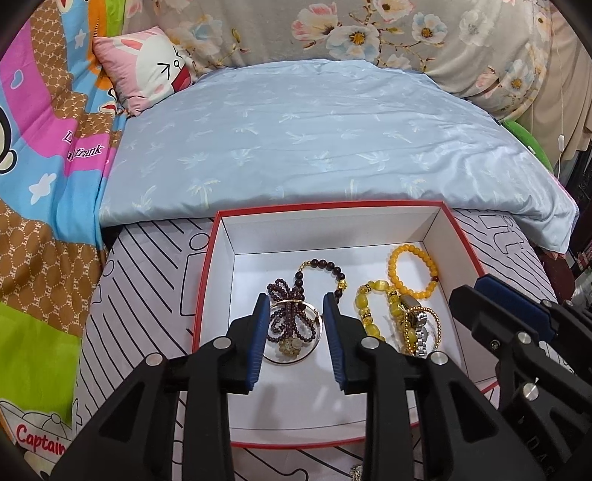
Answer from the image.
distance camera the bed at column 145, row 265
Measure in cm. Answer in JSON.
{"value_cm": 23.6}
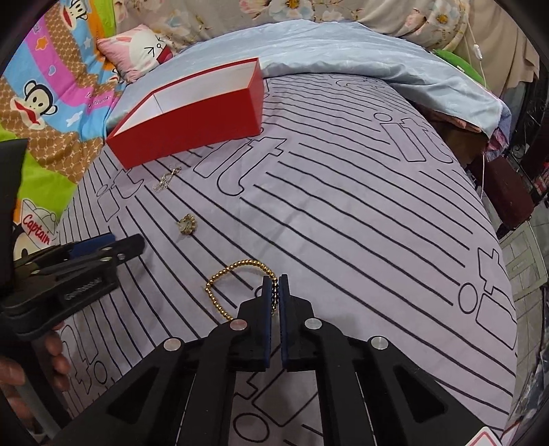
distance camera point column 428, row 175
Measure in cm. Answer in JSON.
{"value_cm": 17.3}
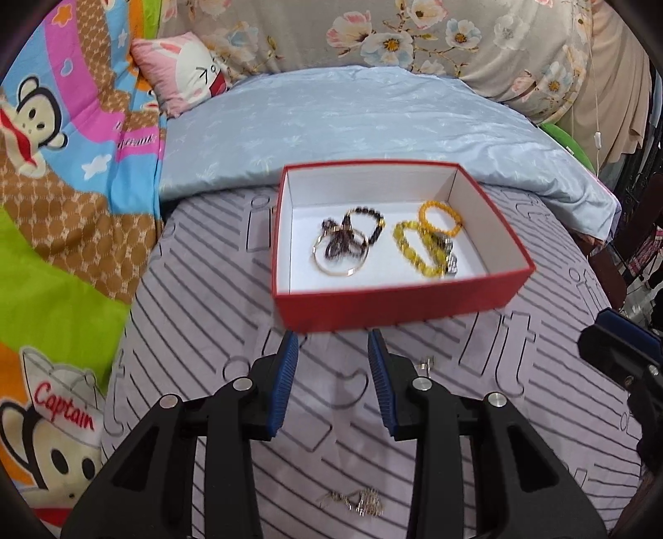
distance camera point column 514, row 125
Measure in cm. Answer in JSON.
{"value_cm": 61.1}
